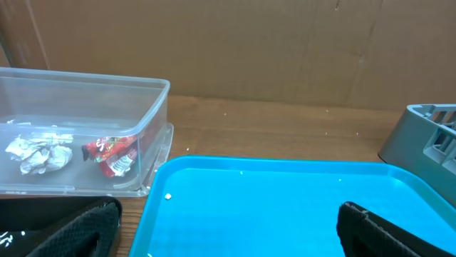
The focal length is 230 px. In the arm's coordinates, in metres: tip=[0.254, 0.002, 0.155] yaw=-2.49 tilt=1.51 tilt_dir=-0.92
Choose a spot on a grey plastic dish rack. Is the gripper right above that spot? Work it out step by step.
Grey plastic dish rack: pixel (418, 149)
Spot straight below the gripper: below the picture
Offset right in the picture: about 0.316 m
Offset up in the picture: about 0.237 m
Picture right, in the arm's axes = (cos(yaw), sin(yaw)) = (cos(-2.49), sin(-2.49)) = (-0.795, -0.606)
Picture up, in the arm's axes = (-sin(yaw), cos(yaw)) = (0.606, -0.795)
Move = offset right * picture right + offset up * picture up = 0.316 * (-0.795, -0.606) + 0.237 * (0.606, -0.795) = (-0.108, -0.380) m
New position = tip + move = (0.254, 0.002) + (-0.108, -0.380) = (0.146, -0.378) m
Length of the move = sqrt((-0.108)^2 + (-0.380)^2) = 0.395 m
Lined up (within 0.02 m)? 0.395 >= 0.02, so no
